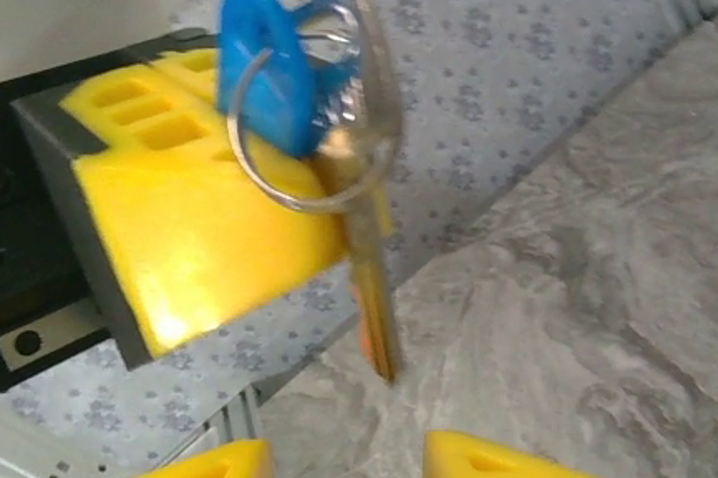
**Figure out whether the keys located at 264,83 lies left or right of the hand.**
left

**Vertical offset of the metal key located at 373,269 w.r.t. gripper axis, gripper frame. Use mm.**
up by 25 millimetres

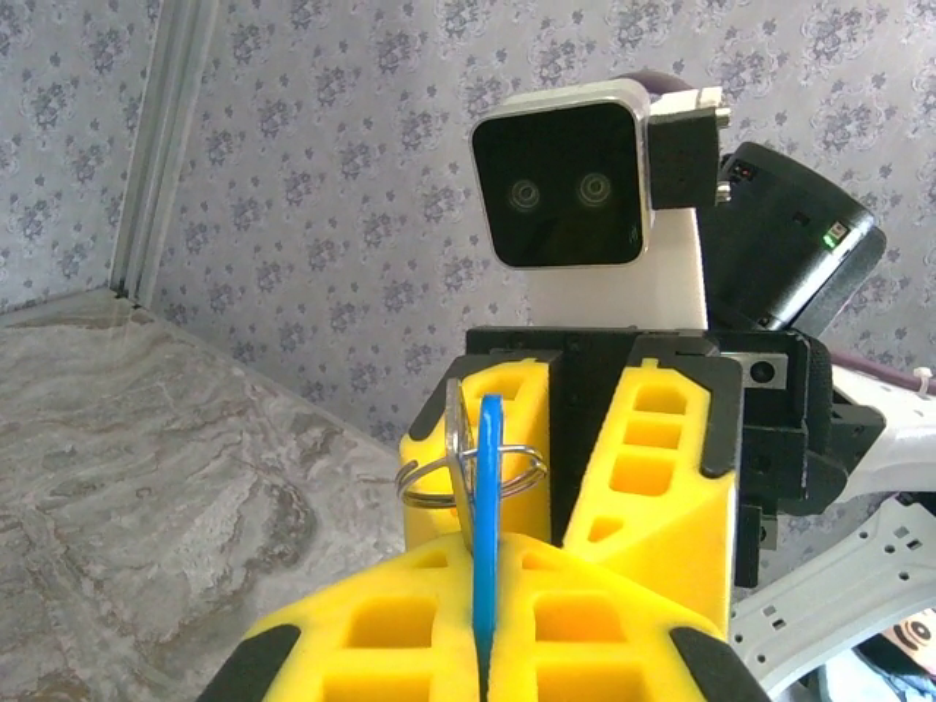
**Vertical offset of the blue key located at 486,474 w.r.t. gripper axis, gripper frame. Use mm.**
up by 30 millimetres

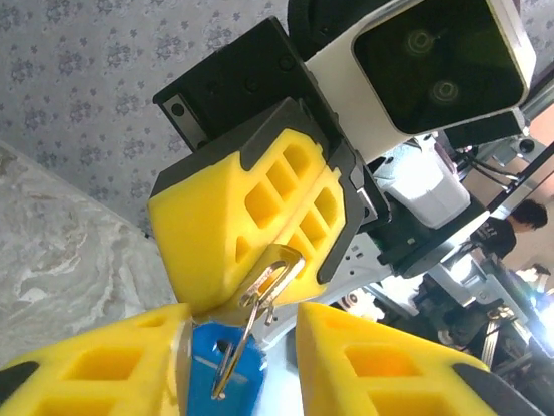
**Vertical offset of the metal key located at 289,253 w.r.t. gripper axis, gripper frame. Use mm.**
up by 13 millimetres

